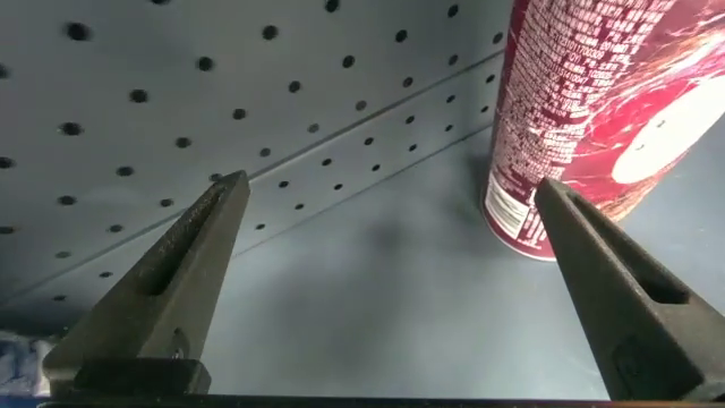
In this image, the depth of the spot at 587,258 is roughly 97 mm.
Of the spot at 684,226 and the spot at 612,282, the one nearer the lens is the spot at 612,282.
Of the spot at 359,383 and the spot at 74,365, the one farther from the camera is the spot at 359,383.
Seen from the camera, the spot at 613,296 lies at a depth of 87 mm.
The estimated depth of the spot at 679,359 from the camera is 68 mm.
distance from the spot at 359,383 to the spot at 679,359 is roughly 133 mm
